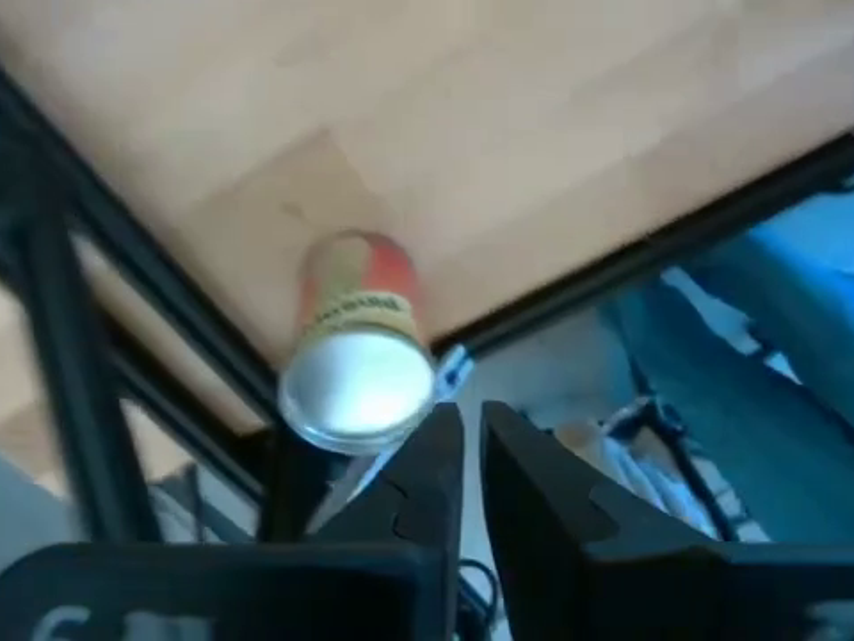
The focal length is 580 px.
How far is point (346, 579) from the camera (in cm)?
3.5
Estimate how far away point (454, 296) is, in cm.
34.8
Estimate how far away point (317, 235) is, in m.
0.32
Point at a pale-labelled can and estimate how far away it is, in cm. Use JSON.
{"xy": [358, 374], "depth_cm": 24.7}
